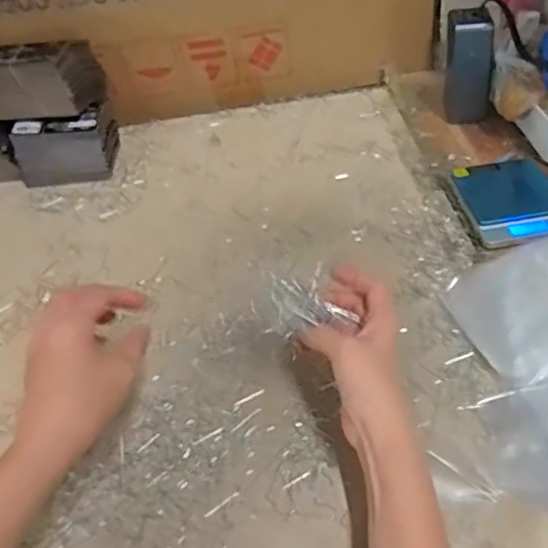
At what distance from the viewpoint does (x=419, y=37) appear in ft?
2.707

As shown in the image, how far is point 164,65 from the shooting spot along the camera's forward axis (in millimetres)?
809

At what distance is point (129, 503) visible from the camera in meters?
0.464

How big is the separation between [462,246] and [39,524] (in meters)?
0.442

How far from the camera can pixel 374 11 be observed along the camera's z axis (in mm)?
797

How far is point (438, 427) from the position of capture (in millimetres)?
471

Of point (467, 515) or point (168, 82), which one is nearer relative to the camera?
point (467, 515)

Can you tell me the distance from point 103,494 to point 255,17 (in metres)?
0.573

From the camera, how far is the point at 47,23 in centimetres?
75.9

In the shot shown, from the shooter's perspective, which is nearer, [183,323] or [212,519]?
[212,519]

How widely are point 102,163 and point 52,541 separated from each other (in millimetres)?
428

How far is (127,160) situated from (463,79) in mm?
419

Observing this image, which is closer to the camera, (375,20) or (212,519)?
(212,519)

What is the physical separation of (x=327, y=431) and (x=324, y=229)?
0.253 m

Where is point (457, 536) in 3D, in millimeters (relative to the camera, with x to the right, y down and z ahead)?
(129, 184, 408)

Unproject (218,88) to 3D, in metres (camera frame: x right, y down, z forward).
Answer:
(-0.069, -0.245, 0.839)

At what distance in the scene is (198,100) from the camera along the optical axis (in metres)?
0.851

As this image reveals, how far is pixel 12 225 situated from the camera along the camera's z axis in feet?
2.324

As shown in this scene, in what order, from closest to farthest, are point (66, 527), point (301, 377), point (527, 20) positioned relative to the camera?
point (66, 527) → point (301, 377) → point (527, 20)

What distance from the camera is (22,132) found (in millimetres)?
738

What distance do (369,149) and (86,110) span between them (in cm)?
32.7

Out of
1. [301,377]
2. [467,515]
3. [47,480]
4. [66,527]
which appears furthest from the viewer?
[301,377]

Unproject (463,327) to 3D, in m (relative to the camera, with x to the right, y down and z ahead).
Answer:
(0.172, 0.049, 0.531)
